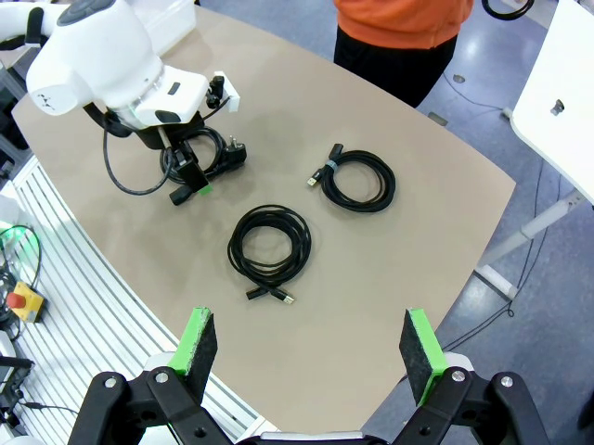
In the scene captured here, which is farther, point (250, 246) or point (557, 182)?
point (557, 182)

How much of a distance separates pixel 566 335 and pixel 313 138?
5.379ft

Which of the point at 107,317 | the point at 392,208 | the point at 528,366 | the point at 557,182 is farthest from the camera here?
the point at 557,182

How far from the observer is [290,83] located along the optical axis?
64.6 cm

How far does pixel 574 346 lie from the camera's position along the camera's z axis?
121.7 cm

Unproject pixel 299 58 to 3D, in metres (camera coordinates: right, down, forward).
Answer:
(0.004, -0.377, 0.672)

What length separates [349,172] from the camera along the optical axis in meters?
0.569

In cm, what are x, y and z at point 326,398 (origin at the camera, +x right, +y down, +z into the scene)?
(4.2, 24.6, 44.9)

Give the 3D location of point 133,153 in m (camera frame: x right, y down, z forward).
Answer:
(-0.330, -0.154, 0.607)

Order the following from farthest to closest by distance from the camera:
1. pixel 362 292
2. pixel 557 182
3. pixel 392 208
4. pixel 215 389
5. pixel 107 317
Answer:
1. pixel 557 182
2. pixel 107 317
3. pixel 215 389
4. pixel 392 208
5. pixel 362 292

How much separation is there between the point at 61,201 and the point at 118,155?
0.315 m

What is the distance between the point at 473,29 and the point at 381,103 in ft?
7.310

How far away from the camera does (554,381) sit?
1175 millimetres

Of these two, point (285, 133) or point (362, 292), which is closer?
point (362, 292)

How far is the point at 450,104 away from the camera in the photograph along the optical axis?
5.681 ft

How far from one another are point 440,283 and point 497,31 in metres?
2.634

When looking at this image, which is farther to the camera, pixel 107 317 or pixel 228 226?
pixel 107 317

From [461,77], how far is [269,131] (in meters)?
1.804

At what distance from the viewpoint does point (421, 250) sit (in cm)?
51.8

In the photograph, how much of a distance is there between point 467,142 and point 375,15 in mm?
1278

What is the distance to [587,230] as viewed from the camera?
1410 mm

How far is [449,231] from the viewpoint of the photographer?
527 millimetres

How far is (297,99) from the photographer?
630 millimetres
